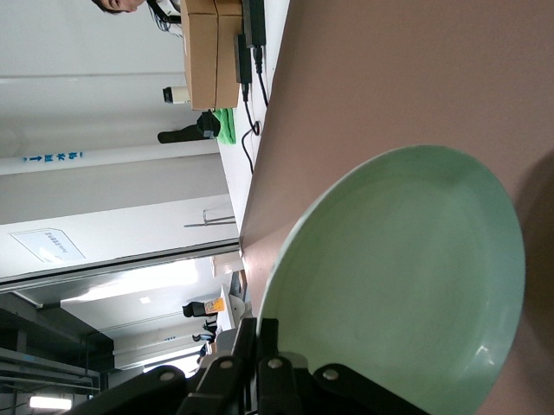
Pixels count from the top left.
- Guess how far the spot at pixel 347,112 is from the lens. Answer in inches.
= 15.4
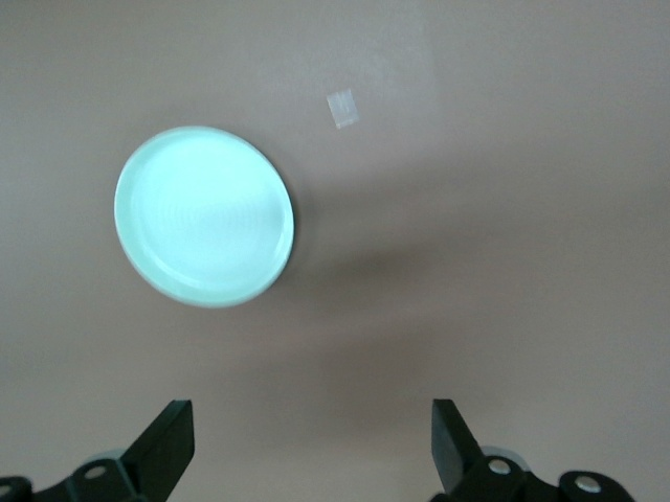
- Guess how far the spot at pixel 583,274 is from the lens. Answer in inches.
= 17.4
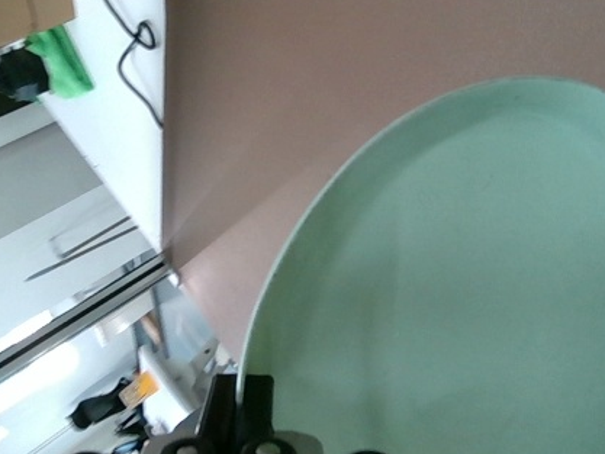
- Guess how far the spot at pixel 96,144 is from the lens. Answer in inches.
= 43.0
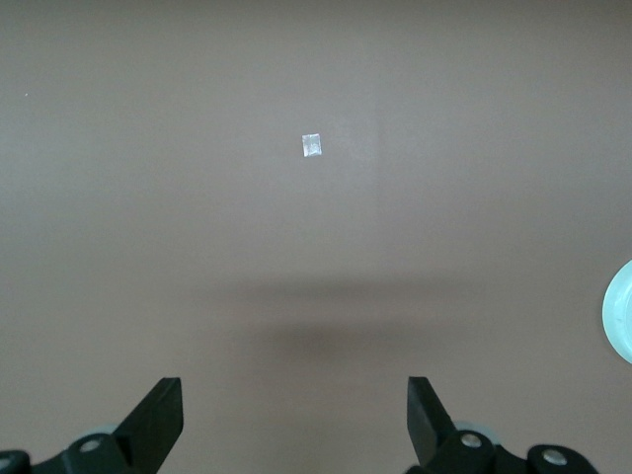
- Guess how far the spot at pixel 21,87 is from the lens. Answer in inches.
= 21.8
